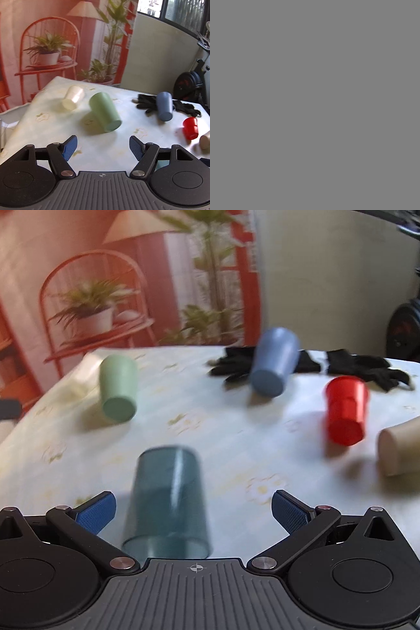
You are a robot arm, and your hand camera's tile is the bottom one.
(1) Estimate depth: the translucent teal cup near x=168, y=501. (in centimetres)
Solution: That's 15.7 centimetres.
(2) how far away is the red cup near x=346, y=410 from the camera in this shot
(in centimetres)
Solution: Somewhere near 23.1 centimetres.
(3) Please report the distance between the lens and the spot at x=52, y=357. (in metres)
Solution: I'd say 0.747 metres.
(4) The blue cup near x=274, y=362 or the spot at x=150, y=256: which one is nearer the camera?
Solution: The blue cup near x=274, y=362 is closer.
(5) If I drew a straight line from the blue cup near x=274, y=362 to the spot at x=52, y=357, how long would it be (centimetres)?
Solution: About 82.3 centimetres.
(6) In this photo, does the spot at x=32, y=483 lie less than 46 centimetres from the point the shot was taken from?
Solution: Yes
